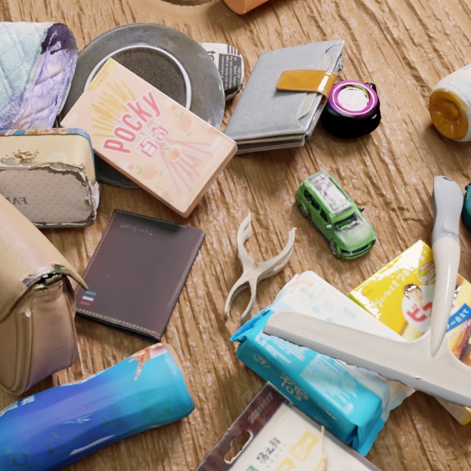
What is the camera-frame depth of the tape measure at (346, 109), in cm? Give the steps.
Opposite edges: (320, 114), (381, 114)
Actual size parallel to the image plane ≈ 6.1 cm
Size in the image = 381 - 320 = 61 px
Focal length ≈ 680 px
Distance from the camera = focal length × actual size / size in the image = 680 × 6.1 / 61 = 68.0 cm
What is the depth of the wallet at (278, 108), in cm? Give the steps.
Opposite edges: (342, 41), (237, 153)
Actual size parallel to the image plane ≈ 15.5 cm
Size in the image = √((342 - 237)² + (153 - 41)²) = 154 px
Distance from the camera = focal length × actual size / size in the image = 680 × 15.5 / 154 = 68.4 cm
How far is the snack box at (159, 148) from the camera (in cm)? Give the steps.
Opposite edges: (85, 88), (214, 181)
Actual size parallel to the image plane ≈ 15.5 cm
Size in the image = √((214 - 85)² + (181 - 88)²) = 159 px
Distance from the camera = focal length × actual size / size in the image = 680 × 15.5 / 159 = 66.3 cm
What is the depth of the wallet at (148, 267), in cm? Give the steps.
Opposite edges: (161, 219), (114, 327)
Actual size parallel to the image plane ≈ 11.2 cm
Size in the image = √((161 - 114)² + (327 - 219)²) = 118 px
Distance from the camera = focal length × actual size / size in the image = 680 × 11.2 / 118 = 64.5 cm
